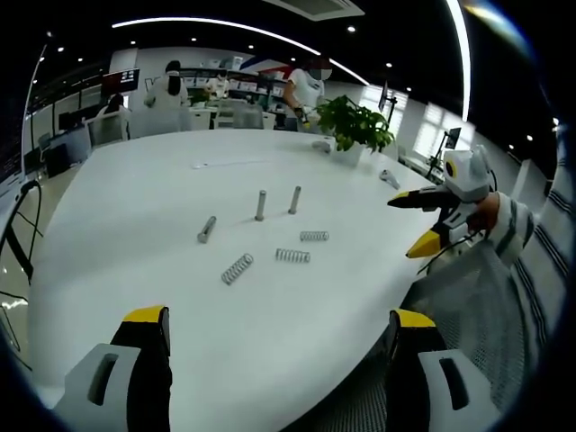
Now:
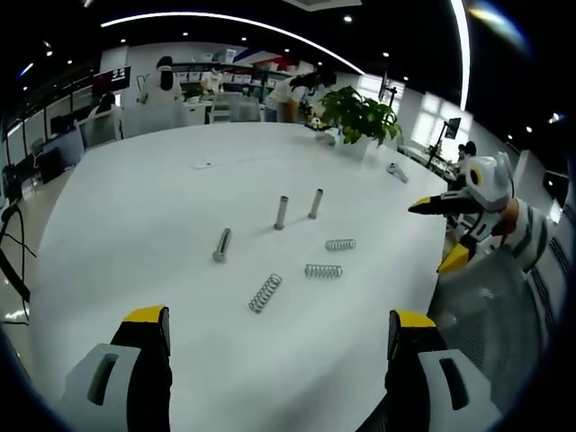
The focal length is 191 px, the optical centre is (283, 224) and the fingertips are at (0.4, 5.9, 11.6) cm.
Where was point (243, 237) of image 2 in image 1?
[226, 225]
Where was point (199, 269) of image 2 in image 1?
[184, 248]
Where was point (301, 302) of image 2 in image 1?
[268, 280]
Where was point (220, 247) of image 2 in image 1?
[205, 230]
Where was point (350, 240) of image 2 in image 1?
[324, 232]
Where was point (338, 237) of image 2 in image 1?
[313, 229]
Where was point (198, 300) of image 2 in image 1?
[179, 271]
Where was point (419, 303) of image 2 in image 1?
[394, 294]
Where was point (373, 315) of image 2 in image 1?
[339, 299]
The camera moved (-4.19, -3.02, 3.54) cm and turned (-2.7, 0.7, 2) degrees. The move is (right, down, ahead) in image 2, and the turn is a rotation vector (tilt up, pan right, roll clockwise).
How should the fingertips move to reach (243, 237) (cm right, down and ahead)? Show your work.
Same point in image 1: (226, 225)
Lens distortion: small
Without the rotation = (226, 225) rotated by (2.7, -0.7, -2) degrees = (223, 218)
Shift in x = 223 - 243 = -20 px
Pixels from centre = 223 - 283 = -60 px
Depth = (focal length * move right - pixels from centre * move ahead) / shift = (191 * (-4.19) - (-60) * 3.54) / (-20) = (-800.29 - (-212.4)) / (-20) = -587.89 / (-20) = 29.4 cm
Right of the camera ~ -6.3 cm
Down from the camera ~ 2.1 cm
From the fingertips = (right, down, depth) - fingertips = (-6.3, 2.1, 29.4) - (0.4, 5.9, 11.6) = (-6.7, -3.8, 17.8) cm
Between the fingers? no
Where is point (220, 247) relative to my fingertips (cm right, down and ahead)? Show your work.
Same point in image 1: (205, 230)
Lens distortion: small
Without the rotation = (205, 230) rotated by (2.7, -0.7, -2) degrees = (202, 224)
Shift in y = 224 - 247 = -23 px
Pixels from centre = 224 - 224 = 0 px
Depth = (focal length * move down - pixels from centre * move ahead) / shift = (191 * (-3.02) - 0 * 3.54) / (-23) = (-576.82 - 0) / (-23) = -576.82 / (-23) = 25.1 cm
Right of the camera ~ -8.5 cm
Down from the camera ~ 3.3 cm
From the fingertips = (right, down, depth) - fingertips = (-8.5, 3.3, 25.1) - (0.4, 5.9, 11.6) = (-8.9, -2.6, 13.5) cm
Between the fingers? no
